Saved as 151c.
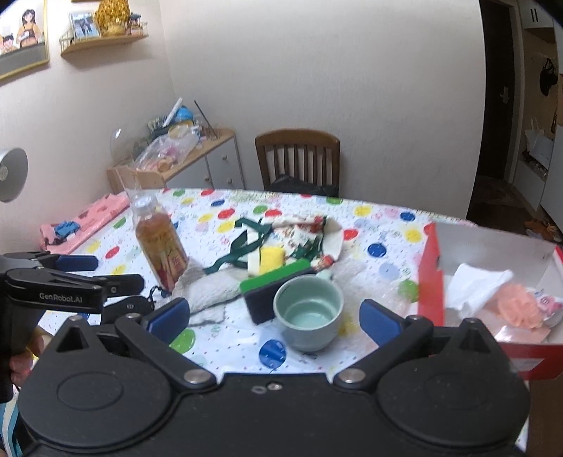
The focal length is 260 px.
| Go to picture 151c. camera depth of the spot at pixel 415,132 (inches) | 40.4 |
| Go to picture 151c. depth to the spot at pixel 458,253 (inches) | 14.4 |
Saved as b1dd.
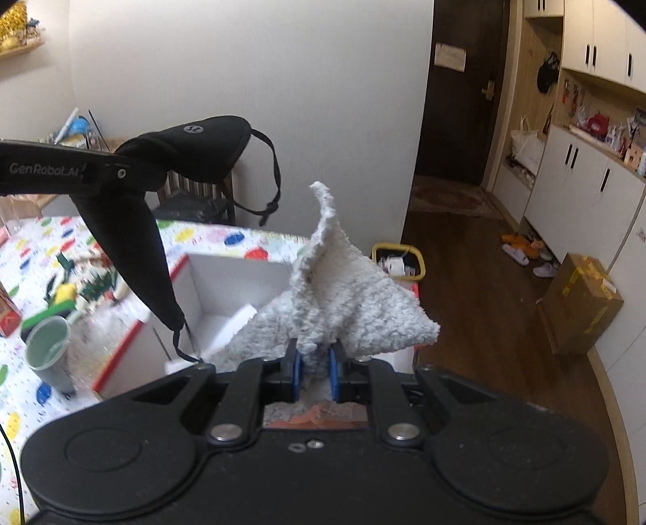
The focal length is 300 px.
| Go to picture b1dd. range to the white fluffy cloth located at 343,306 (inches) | 5.7 |
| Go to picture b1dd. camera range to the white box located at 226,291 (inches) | 14.9 |
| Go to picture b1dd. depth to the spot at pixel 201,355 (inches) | 13.8 |
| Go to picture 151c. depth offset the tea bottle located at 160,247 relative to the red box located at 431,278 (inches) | 3.0 |
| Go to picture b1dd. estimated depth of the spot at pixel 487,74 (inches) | 76.4 |
